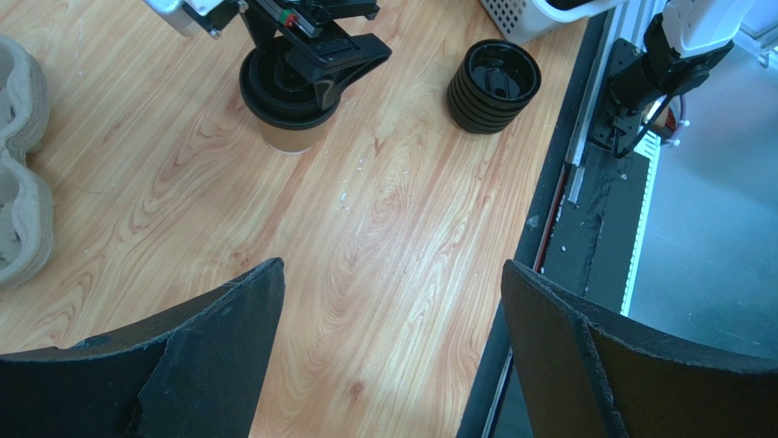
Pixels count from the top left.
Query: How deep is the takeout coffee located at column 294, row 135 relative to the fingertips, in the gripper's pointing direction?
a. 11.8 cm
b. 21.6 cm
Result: b
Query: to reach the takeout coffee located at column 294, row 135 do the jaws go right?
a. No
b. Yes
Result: a
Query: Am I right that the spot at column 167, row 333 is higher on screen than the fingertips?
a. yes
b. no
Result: b
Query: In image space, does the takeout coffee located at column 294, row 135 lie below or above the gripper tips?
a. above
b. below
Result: a
